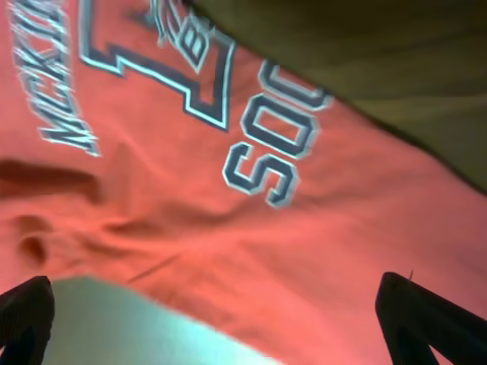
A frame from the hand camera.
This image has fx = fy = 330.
lateral gap from the jaws to the shirt seen at (195, 172): Left by 1.3 centimetres.
approach-axis distance from the jaw tips to the shirt seen at (195, 172): 14.4 centimetres.
